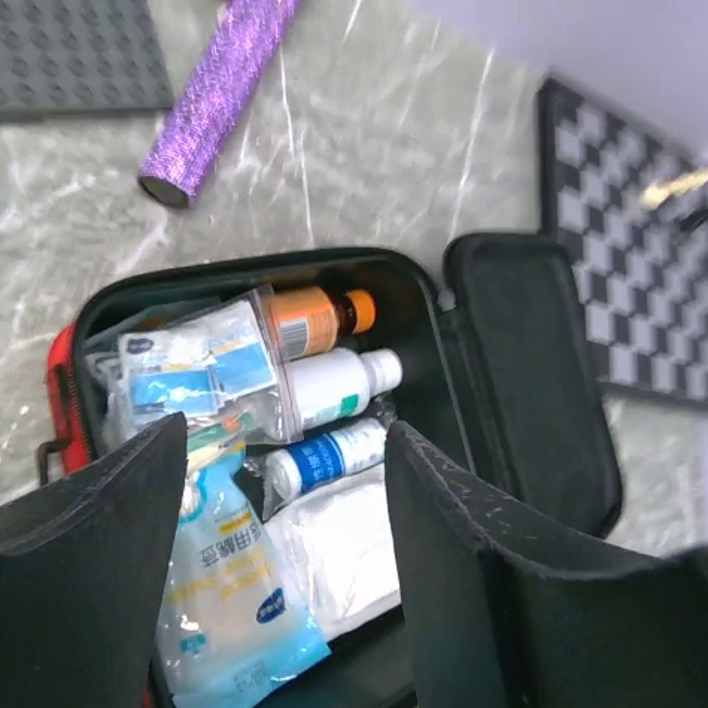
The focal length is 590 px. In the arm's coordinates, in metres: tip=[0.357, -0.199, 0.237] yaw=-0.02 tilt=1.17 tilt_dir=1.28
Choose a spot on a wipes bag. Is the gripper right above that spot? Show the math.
Wipes bag: at (239, 637)
Going straight down, the gripper lands at: (95, 457)
Offset right in the picture ≈ 0.084 m
Offset up in the picture ≈ -0.101 m
Picture right, in the arm's axes = (cos(yaw), sin(yaw)) = (cos(-0.02), sin(-0.02)) = (1.000, -0.020)
Picture up, in the arm's axes = (-sin(yaw), cos(yaw)) = (0.020, 1.000)
Move = offset right × picture right + offset up × picture up = 0.084 × (1.000, -0.020) + (-0.101) × (0.020, 1.000) = (0.082, -0.103) m
New position = tip + move = (0.357, -0.199) + (0.082, -0.103) = (0.439, -0.302) m
Distance to move = √(0.082² + (-0.103)²) = 0.132 m
Lined up (within 0.02 m)? 0.132 ≥ 0.02, so no
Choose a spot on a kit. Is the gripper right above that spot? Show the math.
Kit: at (497, 388)
Going straight down, the gripper lands at: (95, 457)
Offset right in the picture ≈ 0.216 m
Offset up in the picture ≈ 0.046 m
Picture right, in the arm's axes = (cos(yaw), sin(yaw)) = (cos(-0.02), sin(-0.02)) = (1.000, -0.020)
Picture up, in the arm's axes = (-sin(yaw), cos(yaw)) = (0.020, 1.000)
Move = offset right × picture right + offset up × picture up = 0.216 × (1.000, -0.020) + 0.046 × (0.020, 1.000) = (0.217, 0.042) m
New position = tip + move = (0.357, -0.199) + (0.217, 0.042) = (0.574, -0.157) m
Distance to move = √(0.217² + 0.042²) = 0.221 m
Lined up (within 0.02 m)? 0.221 ≥ 0.02, so no
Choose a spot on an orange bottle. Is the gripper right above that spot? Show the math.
Orange bottle: at (315, 316)
Going straight down, the gripper lands at: (95, 457)
Offset right in the picture ≈ 0.112 m
Offset up in the picture ≈ 0.087 m
Picture right, in the arm's axes = (cos(yaw), sin(yaw)) = (cos(-0.02), sin(-0.02)) = (1.000, -0.020)
Picture up, in the arm's axes = (-sin(yaw), cos(yaw)) = (0.020, 1.000)
Move = offset right × picture right + offset up × picture up = 0.112 × (1.000, -0.020) + 0.087 × (0.020, 1.000) = (0.114, 0.085) m
New position = tip + move = (0.357, -0.199) + (0.114, 0.085) = (0.471, -0.114) m
Distance to move = √(0.114² + 0.085²) = 0.142 m
Lined up (within 0.02 m)? 0.142 ≥ 0.02, so no
